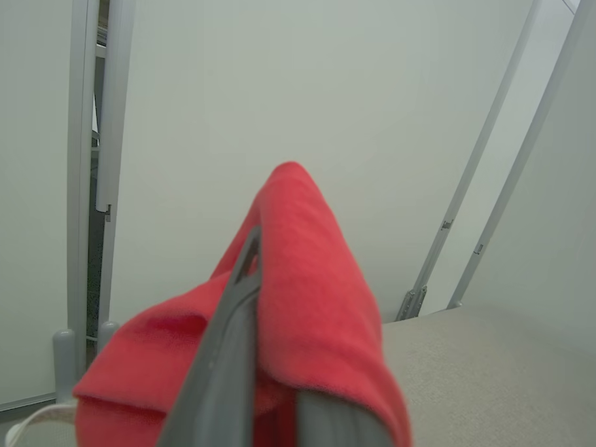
What depth does the camera see pixel (480, 291) at (cm)?
Answer:
109
Find the depth of pixel (302, 45). Give it in cm.
Answer:
59
Which is farther out, pixel (227, 12) or pixel (253, 158)?
Answer:
pixel (253, 158)
I want to know how far pixel (96, 11) is from the camera. Give it in cm.
Answer:
42
Estimate the camera's range to pixel (1, 171). Give it in cm.
Answer:
43
Depth estimate for pixel (554, 410), please. Give it in cm.
Answer:
54
how far away is pixel (554, 410) from pixel (480, 291)
Give it in cm.
Answer:
58
